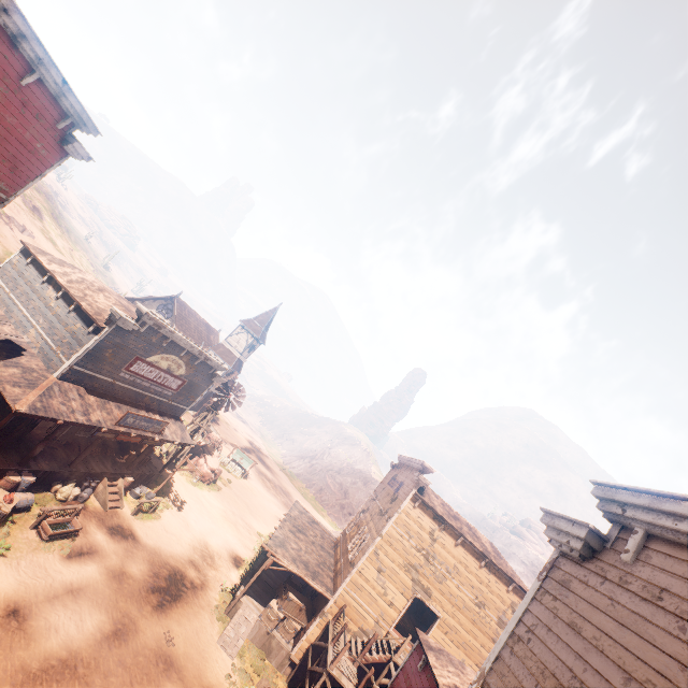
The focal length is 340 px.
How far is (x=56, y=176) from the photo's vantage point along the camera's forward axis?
255ft

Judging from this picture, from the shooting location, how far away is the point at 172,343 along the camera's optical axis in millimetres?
19422

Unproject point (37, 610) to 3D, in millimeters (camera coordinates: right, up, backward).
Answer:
(-10009, -8677, -11219)

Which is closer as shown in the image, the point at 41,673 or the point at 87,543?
the point at 41,673

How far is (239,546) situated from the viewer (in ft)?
82.5

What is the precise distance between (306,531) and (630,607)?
24510 millimetres

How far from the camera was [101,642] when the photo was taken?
1192 cm

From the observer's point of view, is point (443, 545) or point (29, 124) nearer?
point (29, 124)

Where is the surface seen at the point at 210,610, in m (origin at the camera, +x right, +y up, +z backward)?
(-6.73, -13.38, -17.30)

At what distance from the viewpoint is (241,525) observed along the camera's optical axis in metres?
28.6

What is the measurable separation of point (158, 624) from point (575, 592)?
16.4m

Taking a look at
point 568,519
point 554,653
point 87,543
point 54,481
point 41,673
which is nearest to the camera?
point 554,653

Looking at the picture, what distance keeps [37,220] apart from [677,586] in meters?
71.0

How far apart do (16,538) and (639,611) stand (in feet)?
60.3

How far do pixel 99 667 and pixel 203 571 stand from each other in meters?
8.71

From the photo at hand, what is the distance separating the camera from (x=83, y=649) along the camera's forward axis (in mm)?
11266

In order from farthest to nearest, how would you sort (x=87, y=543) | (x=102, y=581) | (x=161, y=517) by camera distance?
(x=161, y=517) > (x=87, y=543) > (x=102, y=581)

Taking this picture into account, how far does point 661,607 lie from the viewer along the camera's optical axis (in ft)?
13.7

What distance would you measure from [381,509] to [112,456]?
16829 millimetres

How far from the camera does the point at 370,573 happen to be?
18.5m

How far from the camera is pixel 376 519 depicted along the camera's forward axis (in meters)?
21.8

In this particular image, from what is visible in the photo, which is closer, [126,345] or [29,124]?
[29,124]

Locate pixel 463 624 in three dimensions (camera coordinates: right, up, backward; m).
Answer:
(6.28, -14.67, -18.02)
